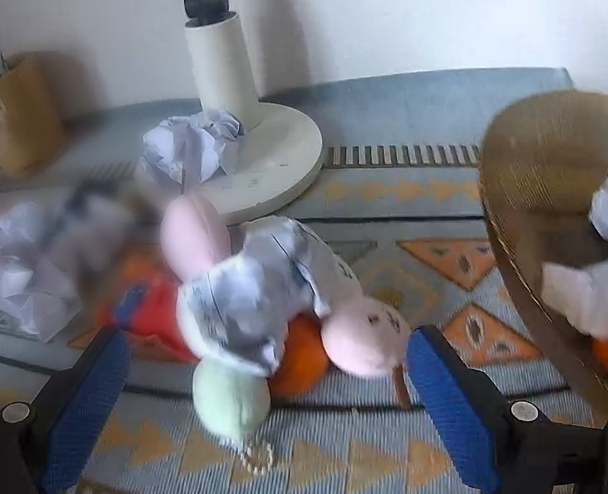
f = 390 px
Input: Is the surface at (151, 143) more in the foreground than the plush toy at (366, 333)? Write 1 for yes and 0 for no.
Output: 0
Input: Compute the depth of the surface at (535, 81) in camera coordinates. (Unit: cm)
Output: 31.4 cm.
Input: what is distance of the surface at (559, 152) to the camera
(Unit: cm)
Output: 24.3 cm.
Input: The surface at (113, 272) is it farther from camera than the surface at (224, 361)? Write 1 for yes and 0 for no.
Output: 1
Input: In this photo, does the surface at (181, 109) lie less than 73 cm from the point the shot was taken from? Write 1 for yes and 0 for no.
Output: 1
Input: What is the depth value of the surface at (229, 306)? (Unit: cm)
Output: 12.7 cm.
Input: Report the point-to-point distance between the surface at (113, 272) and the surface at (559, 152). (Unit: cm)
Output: 33.4 cm.
